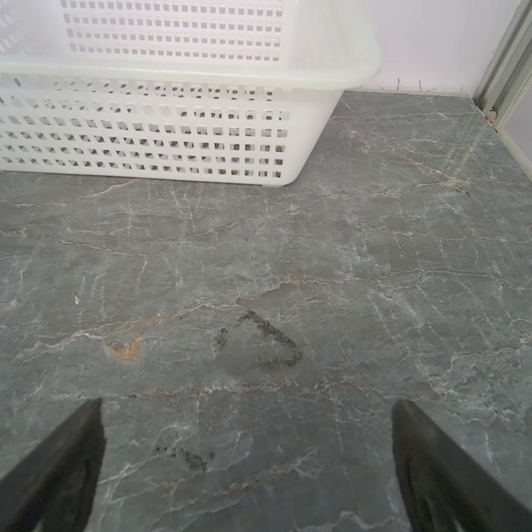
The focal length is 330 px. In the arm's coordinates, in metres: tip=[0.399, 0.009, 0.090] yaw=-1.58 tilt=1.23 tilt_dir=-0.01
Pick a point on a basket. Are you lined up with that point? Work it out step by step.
Basket: at (74, 46)
Going straight down, the gripper lands at: (244, 475)
Offset right in the picture ≈ -0.199 m
Offset up in the picture ≈ 0.392 m
Picture right, in the arm's axes = (cos(yaw), sin(yaw)) = (cos(-1.58), sin(-1.58)) = (-0.009, -1.000)
Picture up, in the arm's axes = (-sin(yaw), cos(yaw)) = (1.000, -0.009)
Move = offset right · picture right + offset up · picture up = -0.199 · (-0.009, -1.000) + 0.392 · (1.000, -0.009) = (0.394, 0.195) m
New position = tip + move = (0.399, 0.009) + (0.394, 0.195) = (0.793, 0.204) m
Distance to move = √(0.394² + 0.195²) = 0.440 m
Lined up (within 0.02 m)? 0.440 ≥ 0.02, so no
